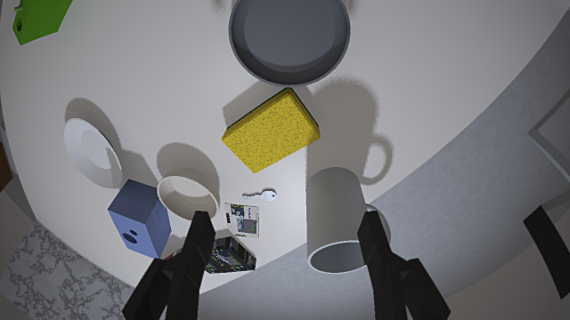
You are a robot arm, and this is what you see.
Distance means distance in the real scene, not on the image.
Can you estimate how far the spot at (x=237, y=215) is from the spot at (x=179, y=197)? about 10 cm
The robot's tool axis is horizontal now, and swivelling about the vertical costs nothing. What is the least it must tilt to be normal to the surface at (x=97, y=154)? about 90 degrees
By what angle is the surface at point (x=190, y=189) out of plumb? about 90 degrees
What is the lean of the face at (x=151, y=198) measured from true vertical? about 0 degrees
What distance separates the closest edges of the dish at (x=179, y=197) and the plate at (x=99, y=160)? about 7 cm
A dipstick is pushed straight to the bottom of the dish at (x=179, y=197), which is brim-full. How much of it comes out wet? about 3 cm
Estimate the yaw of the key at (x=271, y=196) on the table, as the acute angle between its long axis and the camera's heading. about 77 degrees
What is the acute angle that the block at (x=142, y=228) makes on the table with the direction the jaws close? about 75 degrees
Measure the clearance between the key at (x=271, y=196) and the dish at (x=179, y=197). about 3 cm
